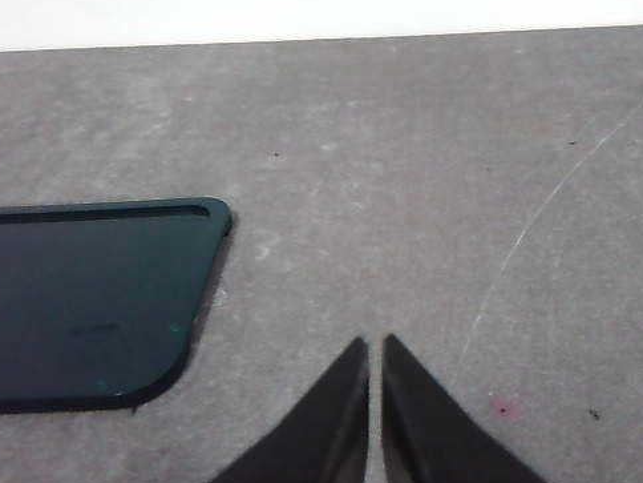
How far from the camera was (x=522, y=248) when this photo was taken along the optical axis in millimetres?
339

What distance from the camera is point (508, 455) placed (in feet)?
0.26

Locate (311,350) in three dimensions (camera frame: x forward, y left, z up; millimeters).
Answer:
(291, 5, -52)

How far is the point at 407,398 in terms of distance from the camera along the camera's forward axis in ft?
0.31

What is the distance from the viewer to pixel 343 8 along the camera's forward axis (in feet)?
2.17

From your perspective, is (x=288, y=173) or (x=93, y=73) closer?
(x=288, y=173)

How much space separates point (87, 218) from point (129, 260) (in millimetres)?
63

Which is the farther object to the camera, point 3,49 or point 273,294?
point 3,49

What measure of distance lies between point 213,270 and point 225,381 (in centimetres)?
8.5

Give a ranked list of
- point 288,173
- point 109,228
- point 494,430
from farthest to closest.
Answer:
point 288,173
point 109,228
point 494,430

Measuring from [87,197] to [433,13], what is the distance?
1.409 feet

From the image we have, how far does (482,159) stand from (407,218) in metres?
0.10

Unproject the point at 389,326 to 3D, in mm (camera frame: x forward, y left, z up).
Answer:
(299, -34, -42)

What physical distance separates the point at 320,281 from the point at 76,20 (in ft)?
1.76

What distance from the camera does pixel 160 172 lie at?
0.45m

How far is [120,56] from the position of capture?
69.1cm

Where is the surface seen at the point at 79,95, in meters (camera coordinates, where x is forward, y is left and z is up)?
(0.598, 0.233, 0.142)

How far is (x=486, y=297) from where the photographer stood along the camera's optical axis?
0.31 metres

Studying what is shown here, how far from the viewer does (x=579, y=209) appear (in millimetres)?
366

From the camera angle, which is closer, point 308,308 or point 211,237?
point 308,308

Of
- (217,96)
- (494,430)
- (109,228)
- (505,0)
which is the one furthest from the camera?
(505,0)

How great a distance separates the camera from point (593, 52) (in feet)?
1.95

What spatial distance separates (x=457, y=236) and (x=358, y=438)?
0.27 metres
